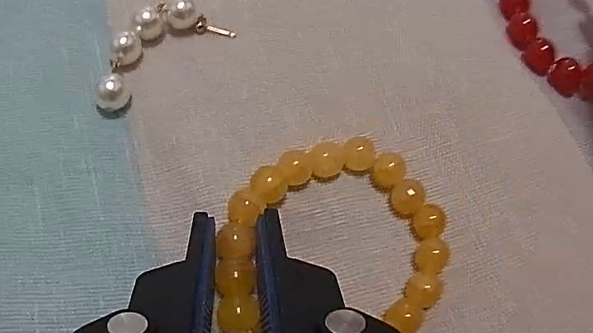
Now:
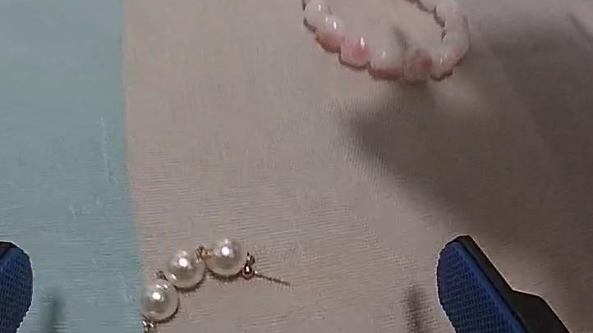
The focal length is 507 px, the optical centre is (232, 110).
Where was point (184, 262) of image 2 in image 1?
[147, 15]
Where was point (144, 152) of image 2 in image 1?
out of view
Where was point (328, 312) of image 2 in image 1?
[268, 55]
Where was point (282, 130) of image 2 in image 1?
out of view
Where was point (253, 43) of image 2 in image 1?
out of view
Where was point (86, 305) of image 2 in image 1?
[65, 60]
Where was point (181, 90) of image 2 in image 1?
out of view
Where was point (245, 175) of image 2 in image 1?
out of view
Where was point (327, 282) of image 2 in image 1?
[267, 34]
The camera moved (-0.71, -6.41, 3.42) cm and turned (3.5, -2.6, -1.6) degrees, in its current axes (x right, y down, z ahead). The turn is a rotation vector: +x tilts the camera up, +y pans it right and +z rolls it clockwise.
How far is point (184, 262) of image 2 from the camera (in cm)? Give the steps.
Same point in image 1: (147, 15)
Lens distortion: small
Without the rotation = (147, 15) rotated by (-3.5, 2.6, 1.6) degrees = (173, 45)
Parallax in y = 45 - 262 = -217 px
Pixels from centre = 45 - 110 = -65 px
Depth = (focal length * move down - pixels from centre * move ahead) / parallax = (507 * (-6.41) - (-65) * 3.42) / (-217) = (-3249.87 - (-222.3)) / (-217) = -3027.57 / (-217) = 14.0 cm
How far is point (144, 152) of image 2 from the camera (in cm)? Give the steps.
Same point in image 1: out of view, so can't triangulate
Depth: about 16.5 cm
